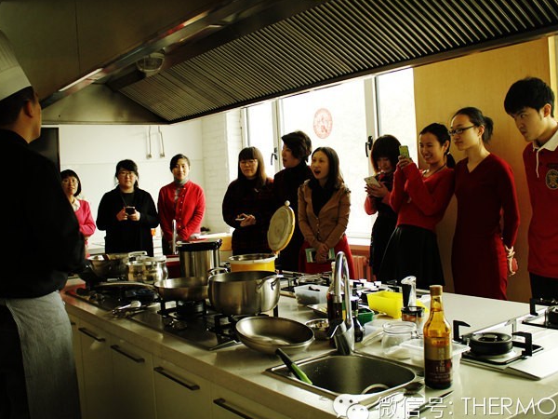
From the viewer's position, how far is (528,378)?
137cm

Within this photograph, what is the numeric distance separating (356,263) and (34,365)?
3.26 meters

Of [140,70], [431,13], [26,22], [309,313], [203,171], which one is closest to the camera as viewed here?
[431,13]

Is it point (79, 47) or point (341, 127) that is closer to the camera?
point (79, 47)

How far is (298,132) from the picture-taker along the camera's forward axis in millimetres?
4127

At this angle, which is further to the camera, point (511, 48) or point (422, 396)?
point (511, 48)

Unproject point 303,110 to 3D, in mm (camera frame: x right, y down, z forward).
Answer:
(261, -1053, 6000)

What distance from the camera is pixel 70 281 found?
11.1 ft

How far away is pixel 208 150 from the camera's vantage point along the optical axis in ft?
23.3

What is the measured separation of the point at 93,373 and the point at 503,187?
90.1 inches

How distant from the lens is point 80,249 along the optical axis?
1917mm

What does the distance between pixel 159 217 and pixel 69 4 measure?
2.76 metres

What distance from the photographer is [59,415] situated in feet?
6.58

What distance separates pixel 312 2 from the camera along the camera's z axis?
1858 millimetres

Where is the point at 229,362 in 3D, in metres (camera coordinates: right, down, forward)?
(-0.14, 0.44, 1.64)

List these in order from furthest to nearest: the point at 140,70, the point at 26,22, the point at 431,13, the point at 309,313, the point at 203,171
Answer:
the point at 203,171 > the point at 26,22 > the point at 140,70 > the point at 309,313 > the point at 431,13

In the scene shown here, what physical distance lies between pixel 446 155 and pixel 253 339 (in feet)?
7.69

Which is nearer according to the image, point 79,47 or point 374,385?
point 374,385

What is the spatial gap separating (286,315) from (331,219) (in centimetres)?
162

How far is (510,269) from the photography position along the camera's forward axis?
325 cm

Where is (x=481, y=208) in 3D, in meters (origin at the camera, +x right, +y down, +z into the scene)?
(1.10, -0.01, 3.09)

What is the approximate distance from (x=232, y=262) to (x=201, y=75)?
0.92 m

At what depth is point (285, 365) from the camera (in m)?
1.56
